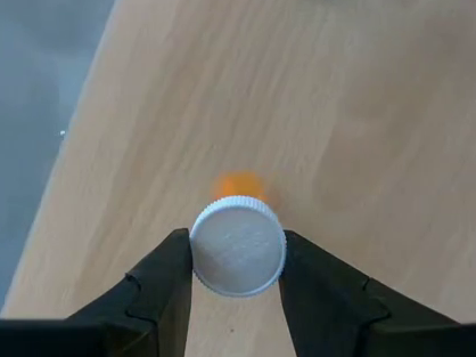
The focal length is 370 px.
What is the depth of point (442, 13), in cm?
15.2
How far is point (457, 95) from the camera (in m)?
0.150
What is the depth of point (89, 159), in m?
0.175
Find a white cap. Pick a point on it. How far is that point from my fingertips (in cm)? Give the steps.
Where the fingertips would meet: pixel (241, 248), depth: about 11.0 cm
White cap: pixel (236, 233), depth: about 9.5 cm
Forward = object depth - fingertip depth = 9.5 - 11.0 = -1.5 cm
Right of the fingertips: about -0.3 cm
Down from the fingertips: about -0.6 cm
Straight-line distance = sqrt(forward^2 + right^2 + down^2) = sqrt((-1.5)^2 + (-0.3)^2 + (-0.6)^2) = 1.6 cm
